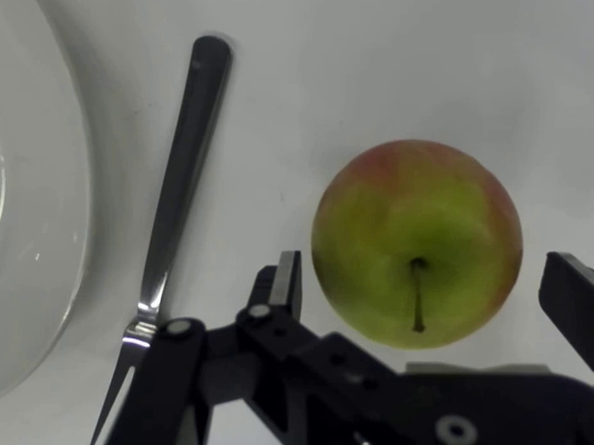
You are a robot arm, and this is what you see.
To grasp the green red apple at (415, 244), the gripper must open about 6 centimeters.
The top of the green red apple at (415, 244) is 6 centimeters above the table.
